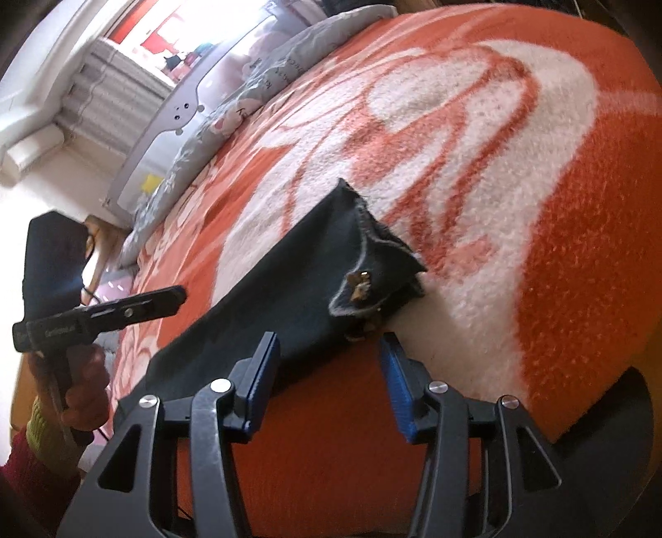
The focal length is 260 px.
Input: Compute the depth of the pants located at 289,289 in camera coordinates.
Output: Approx. 0.175 m.
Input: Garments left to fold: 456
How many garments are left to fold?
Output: 456 garments
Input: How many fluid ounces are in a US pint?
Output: 16 US fluid ounces
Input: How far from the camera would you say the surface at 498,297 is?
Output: Approx. 0.103 m.
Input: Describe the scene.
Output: A wide-angle view shows a bed covered with a fuzzy orange and white blanket, with a dark folded garment lying on it. Two open gripper jaws are in the foreground, and a hand at the left holds a black handheld device. A headboard, grey bedding and a bright window are in the background.
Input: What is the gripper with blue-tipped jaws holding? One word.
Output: Nothing
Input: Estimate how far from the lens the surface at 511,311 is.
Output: Approx. 0.096 m.
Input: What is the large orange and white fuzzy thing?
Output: It is a blanket spread over a bed.
